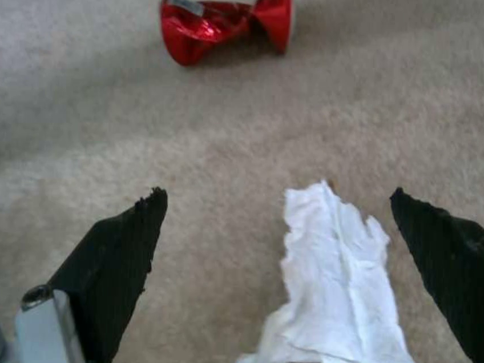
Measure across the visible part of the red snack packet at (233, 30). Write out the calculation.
Actual span ~ 12.6 cm
Edge pixels: (161, 30), (291, 30)
Apparent span = 291 - 161 = 130 px
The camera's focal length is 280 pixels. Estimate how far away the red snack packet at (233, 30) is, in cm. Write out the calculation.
Distance = focal length * actual span / apparent span = 280 * 12.6 / 130 = 27.1 cm
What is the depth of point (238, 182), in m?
0.237
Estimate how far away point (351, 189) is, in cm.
22.6
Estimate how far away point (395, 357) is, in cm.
15.8
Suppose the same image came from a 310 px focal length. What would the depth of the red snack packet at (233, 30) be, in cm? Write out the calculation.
Distance = focal length * actual span / apparent span = 310 * 12.6 / 130 = 30.0 cm
